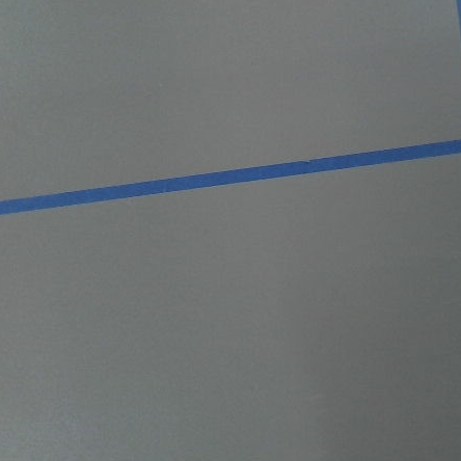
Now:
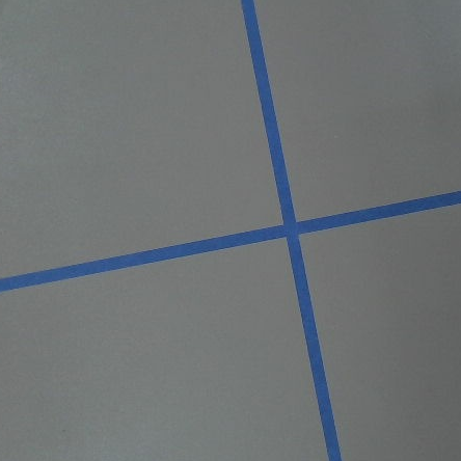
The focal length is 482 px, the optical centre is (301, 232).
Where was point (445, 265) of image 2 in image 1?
[120, 261]
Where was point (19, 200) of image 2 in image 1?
out of view
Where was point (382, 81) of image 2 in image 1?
[63, 60]
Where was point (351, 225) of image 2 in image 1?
[21, 213]
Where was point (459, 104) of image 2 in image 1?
[145, 89]
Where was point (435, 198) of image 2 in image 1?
[113, 190]
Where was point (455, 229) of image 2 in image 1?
[132, 224]
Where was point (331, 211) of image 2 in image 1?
[0, 197]
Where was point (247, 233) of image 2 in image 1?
out of view
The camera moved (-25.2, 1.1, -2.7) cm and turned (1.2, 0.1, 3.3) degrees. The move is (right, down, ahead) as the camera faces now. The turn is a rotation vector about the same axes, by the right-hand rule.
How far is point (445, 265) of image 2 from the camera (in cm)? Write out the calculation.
In image 1: (120, 261)
Lens distortion: small
Corrected for the turn = (120, 261) rotated by (-1.2, -0.1, -3.3) degrees = (121, 282)
Shift in x = 121 - 445 = -324 px
Pixels from centre = 121 - 301 = -180 px
Depth = (focal length * move right - pixels from centre * move ahead) / shift = (482 * (-25.2) - (-180) * (-2.7)) / (-324) = (-12146.4 - 486) / (-324) = -12632.4 / (-324) = 39.0 cm
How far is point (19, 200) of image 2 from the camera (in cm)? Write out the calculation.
In image 1: out of view, so can't triangulate
Depth by eye ~ 38.5 cm
